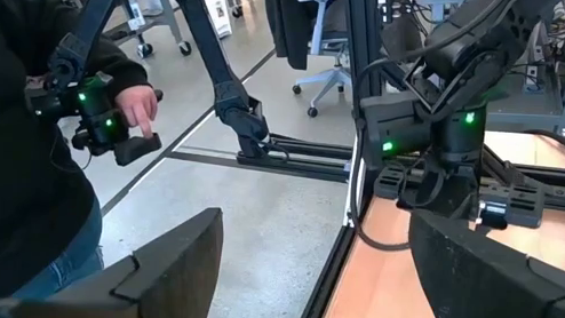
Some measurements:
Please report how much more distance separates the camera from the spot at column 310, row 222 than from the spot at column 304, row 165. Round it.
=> approximately 105 centimetres
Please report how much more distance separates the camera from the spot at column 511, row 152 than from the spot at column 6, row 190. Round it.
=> approximately 18 centimetres
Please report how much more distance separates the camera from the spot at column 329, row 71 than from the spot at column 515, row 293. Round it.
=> approximately 257 centimetres
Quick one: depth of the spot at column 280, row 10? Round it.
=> approximately 219 centimetres
